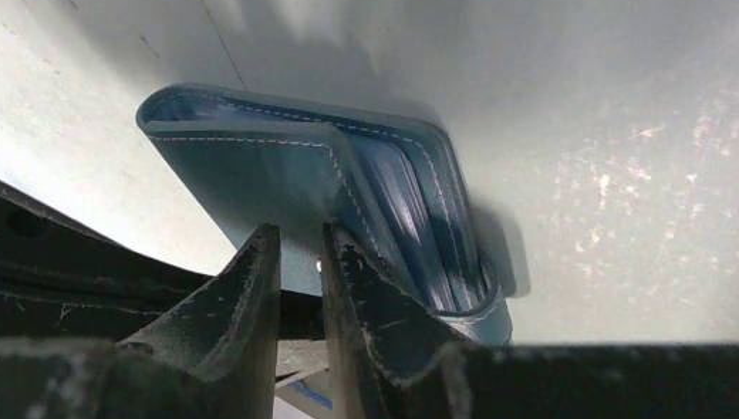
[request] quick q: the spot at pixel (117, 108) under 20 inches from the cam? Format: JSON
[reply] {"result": true}
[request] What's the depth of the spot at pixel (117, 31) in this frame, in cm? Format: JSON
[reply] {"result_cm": 15.2}
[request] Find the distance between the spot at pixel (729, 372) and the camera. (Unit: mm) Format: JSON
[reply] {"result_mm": 37}
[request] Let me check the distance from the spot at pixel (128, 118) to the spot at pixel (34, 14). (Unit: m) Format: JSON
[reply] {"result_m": 0.043}
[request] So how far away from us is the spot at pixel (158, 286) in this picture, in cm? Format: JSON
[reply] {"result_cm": 13.9}
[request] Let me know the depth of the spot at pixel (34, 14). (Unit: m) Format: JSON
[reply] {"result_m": 0.170}
